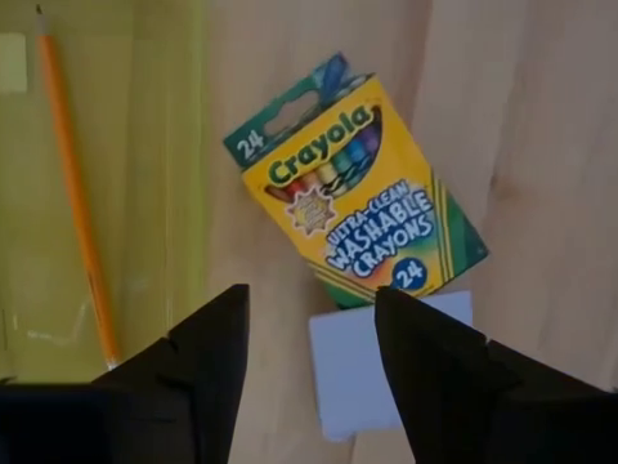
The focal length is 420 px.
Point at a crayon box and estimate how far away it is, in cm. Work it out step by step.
Pixel: (341, 179)
Edges: (289, 236), (419, 150)
Apparent span = √((419 - 289)² + (236 - 150)²) = 156 px
Actual span ≈ 6.9 cm
Distance = focal length · actual span / apparent span = 420 · 6.9 / 156 = 18.6 cm
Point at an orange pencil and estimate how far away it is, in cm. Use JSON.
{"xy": [63, 129], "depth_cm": 19.6}
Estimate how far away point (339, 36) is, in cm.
19.8
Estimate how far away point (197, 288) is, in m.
0.216
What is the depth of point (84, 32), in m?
0.192
